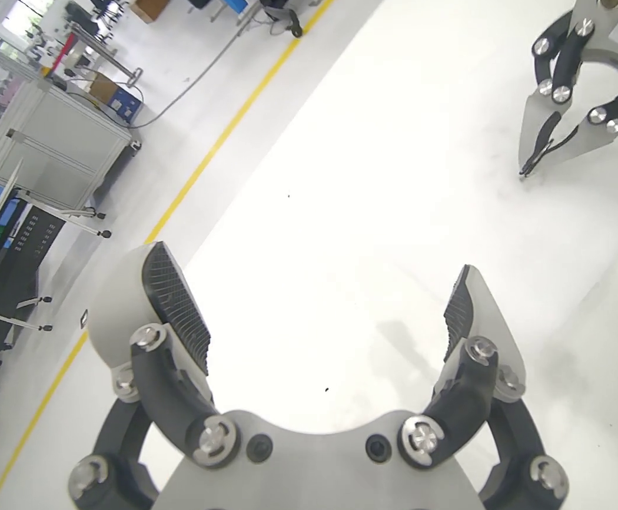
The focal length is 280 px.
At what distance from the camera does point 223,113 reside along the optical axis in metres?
2.10

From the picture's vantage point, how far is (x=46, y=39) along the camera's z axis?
4558 mm

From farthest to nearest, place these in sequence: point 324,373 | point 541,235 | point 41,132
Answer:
point 41,132 > point 324,373 > point 541,235

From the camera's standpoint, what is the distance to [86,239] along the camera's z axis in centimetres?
272.0

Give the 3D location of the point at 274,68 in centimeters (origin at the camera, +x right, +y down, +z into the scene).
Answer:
(-24.0, -129.5, 192.4)

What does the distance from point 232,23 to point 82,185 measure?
2.10m

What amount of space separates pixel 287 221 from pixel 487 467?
31.9cm

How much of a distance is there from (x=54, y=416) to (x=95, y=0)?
283.99 inches

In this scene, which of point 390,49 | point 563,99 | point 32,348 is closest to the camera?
point 563,99

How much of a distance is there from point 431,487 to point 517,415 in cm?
3.7

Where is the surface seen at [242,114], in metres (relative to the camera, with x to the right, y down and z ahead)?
(-0.458, -0.970, 1.946)

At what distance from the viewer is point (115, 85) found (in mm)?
3067

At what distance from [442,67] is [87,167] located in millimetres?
3276

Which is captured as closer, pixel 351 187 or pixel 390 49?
pixel 351 187

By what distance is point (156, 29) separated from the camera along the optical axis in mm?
4132

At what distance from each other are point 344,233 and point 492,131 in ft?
0.61

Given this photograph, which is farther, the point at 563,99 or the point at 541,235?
the point at 541,235

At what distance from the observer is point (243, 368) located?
0.34 metres

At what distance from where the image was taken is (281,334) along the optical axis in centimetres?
32.7

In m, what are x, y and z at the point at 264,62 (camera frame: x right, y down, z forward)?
(-0.325, -1.397, 2.017)

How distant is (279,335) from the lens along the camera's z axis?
1.076 ft

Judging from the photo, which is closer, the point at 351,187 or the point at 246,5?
the point at 351,187

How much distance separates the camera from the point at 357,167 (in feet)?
1.13
